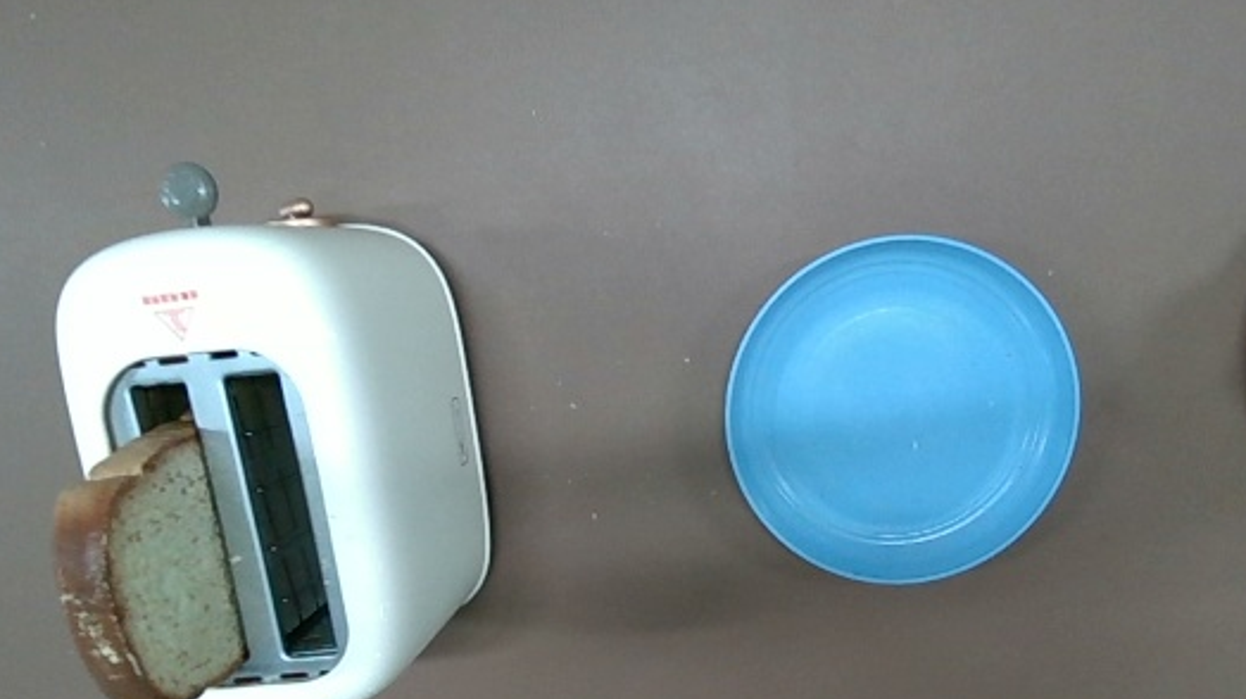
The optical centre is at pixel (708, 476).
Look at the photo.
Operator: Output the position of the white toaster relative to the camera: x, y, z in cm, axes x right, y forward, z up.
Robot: [-14.3, 41.4, 1.5]
